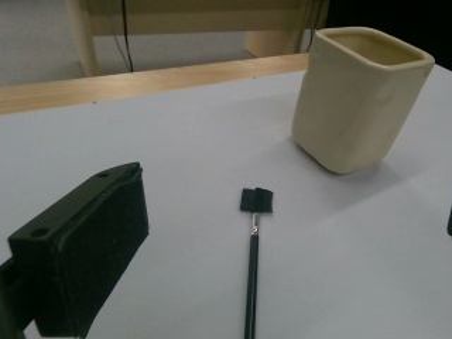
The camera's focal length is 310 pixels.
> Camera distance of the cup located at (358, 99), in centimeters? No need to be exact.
23 cm
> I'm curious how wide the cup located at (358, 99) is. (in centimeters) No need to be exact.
10 cm
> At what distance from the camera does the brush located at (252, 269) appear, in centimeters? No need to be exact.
20 cm
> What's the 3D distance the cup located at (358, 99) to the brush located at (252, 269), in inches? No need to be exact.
6 in
